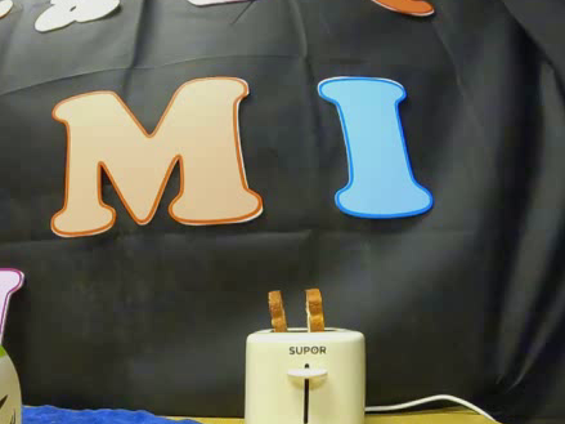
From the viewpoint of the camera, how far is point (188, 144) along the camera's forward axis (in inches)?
28.78

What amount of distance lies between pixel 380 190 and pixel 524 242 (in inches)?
10.73

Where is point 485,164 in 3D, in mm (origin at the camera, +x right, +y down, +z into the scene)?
(357, -114, 661)

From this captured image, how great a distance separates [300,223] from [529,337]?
448 millimetres

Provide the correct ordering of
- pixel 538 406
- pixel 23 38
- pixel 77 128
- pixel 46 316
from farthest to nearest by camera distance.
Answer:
1. pixel 23 38
2. pixel 77 128
3. pixel 46 316
4. pixel 538 406

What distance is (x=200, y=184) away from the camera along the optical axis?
709 millimetres

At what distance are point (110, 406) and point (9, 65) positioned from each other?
1.001 meters

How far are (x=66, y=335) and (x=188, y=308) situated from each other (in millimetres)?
256

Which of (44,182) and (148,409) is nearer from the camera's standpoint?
(148,409)

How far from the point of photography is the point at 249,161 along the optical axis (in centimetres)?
71.3

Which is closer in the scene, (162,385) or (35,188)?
(162,385)

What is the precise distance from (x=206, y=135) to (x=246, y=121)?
0.077m

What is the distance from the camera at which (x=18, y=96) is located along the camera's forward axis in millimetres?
822

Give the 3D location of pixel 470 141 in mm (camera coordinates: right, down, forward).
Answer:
(335, -160, 676)

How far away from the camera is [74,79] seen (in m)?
0.814

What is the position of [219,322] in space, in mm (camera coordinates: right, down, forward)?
(-103, 207, 653)

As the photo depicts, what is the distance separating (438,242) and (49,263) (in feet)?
2.309

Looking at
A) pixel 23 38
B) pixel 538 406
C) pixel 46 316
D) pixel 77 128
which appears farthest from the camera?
pixel 23 38

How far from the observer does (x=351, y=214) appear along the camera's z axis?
0.671 meters

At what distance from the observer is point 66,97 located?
2.621ft

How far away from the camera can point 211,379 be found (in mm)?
629

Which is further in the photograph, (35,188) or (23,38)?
(23,38)

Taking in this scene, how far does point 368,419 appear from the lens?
571 mm
